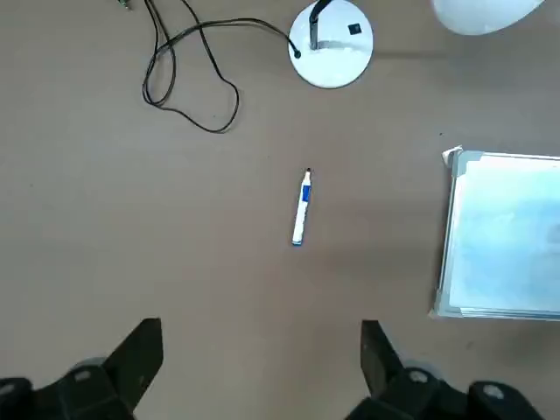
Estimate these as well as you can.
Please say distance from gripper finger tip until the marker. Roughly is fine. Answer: 44 centimetres
